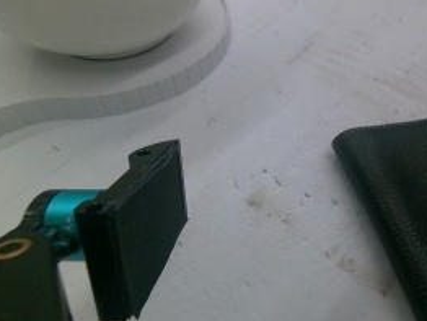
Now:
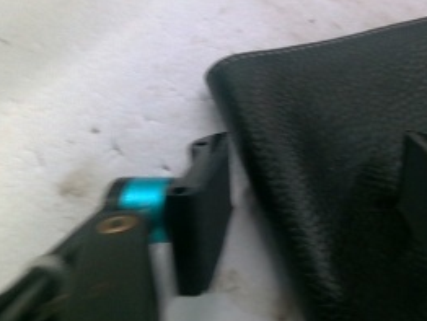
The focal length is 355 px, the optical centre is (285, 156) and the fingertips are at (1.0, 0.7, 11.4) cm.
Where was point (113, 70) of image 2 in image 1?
[273, 137]
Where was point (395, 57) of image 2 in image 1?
out of view
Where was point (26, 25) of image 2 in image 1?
[224, 110]
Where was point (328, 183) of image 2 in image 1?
[415, 203]
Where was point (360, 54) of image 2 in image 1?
out of view
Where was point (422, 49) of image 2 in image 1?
out of view
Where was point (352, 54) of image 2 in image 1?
out of view
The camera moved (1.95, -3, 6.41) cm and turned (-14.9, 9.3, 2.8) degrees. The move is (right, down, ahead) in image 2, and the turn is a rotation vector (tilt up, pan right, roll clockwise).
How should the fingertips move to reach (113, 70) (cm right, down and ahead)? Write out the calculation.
Match in image 1: (273, 137)
Lens distortion: small
Without the rotation = (273, 137) rotated by (14.9, -9.3, -2.8) degrees = (209, 42)
Shift in x = 209 - 113 = 96 px
Pixels from centre = 209 - 285 = -76 px
Depth = (focal length * move right - pixels from centre * move ahead) / shift = (355 * 1.95 - (-76) * 6.41) / 96 = (692.25 - (-487.16)) / 96 = 1179.41 / 96 = 12.3 cm
Right of the camera = (x - centre x) * depth / focal length = (113 - 285) * 12.3 / 355 = -6.0 cm
Down from the camera = (y - centre y) * depth / focal length = (70 - 156) * 12.3 / 355 = -3.0 cm
From the fingertips = (right, down, depth) - fingertips = (-6.0, -3.0, 12.3) - (1.0, 0.7, 11.4) = (-7.0, -3.7, 0.9) cm
Between the fingers? no
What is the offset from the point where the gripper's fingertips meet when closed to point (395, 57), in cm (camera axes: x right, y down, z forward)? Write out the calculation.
Match in image 1: out of view, so can't triangulate
Estimated depth ≈ 12.6 cm
Right of the camera = (x - centre x) * depth / focal length = (395 - 285) * 12.6 / 355 = 3.9 cm
Down from the camera = (y - centre y) * depth / focal length = (57 - 156) * 12.6 / 355 = -3.5 cm
From the fingertips = (right, down, depth) - fingertips = (3.9, -3.5, 12.6) - (1.0, 0.7, 11.4) = (2.9, -4.2, 1.2) cm
Between the fingers? no
